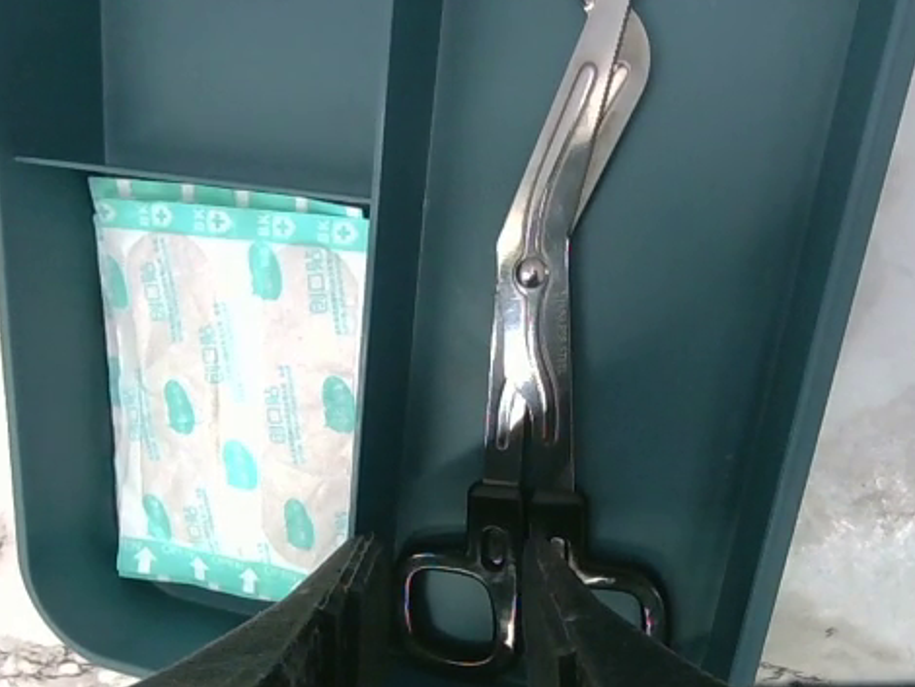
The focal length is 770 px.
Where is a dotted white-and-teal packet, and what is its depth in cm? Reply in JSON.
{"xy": [230, 287], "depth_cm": 16.3}
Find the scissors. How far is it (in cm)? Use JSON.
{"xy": [524, 491], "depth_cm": 15.8}
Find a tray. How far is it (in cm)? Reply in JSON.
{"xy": [390, 102], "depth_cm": 13.0}
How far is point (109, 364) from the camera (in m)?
0.17
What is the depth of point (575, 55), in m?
0.14
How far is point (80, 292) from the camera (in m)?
0.16
